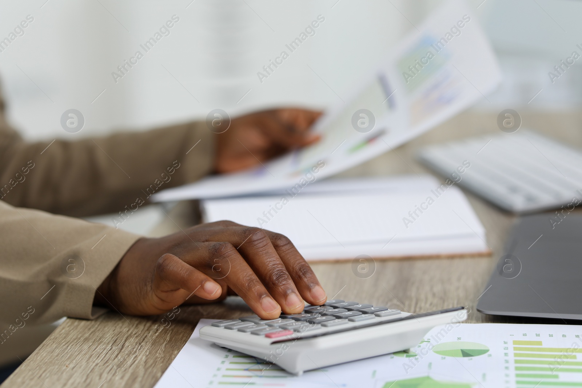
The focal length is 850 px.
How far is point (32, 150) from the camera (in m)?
1.04
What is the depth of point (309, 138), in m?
1.04
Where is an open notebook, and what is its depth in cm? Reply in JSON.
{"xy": [363, 218], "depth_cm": 79.1}
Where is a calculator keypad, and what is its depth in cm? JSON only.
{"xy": [313, 320], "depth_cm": 52.6}
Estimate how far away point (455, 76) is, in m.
0.83
